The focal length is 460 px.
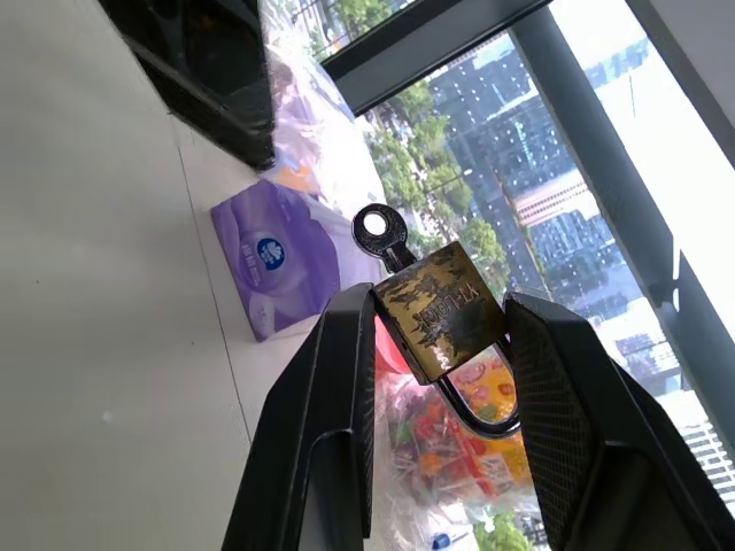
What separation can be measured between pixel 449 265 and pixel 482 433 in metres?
0.043

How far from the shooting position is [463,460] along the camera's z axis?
1.237 ft

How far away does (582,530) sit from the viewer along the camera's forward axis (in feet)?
0.213

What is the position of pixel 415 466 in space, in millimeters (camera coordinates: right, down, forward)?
(47, 168, 396)

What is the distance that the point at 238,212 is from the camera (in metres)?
0.322

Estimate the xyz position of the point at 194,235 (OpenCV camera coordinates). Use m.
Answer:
(-0.118, -0.028, 0.320)

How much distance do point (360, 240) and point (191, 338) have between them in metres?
0.198

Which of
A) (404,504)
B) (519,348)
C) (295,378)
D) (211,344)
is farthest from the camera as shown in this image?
(404,504)

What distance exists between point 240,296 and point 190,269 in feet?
0.151

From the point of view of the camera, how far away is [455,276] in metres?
0.102

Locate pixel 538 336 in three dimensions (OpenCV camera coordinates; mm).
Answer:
(31, 11, 80)

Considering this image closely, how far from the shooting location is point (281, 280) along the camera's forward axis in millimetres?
317

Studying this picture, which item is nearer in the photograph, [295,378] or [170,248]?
[295,378]

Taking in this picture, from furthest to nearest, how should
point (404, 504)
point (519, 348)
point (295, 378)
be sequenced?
point (404, 504) > point (519, 348) > point (295, 378)

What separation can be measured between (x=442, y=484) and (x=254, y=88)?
0.385m

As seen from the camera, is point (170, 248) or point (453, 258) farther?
point (170, 248)

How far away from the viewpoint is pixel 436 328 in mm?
99

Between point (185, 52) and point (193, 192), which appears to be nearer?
point (185, 52)

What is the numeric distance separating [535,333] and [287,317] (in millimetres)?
249

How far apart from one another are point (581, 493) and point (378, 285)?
5.6 centimetres

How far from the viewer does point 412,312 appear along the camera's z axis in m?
0.100

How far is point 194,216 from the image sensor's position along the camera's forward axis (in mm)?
329

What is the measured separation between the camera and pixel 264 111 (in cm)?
8.9
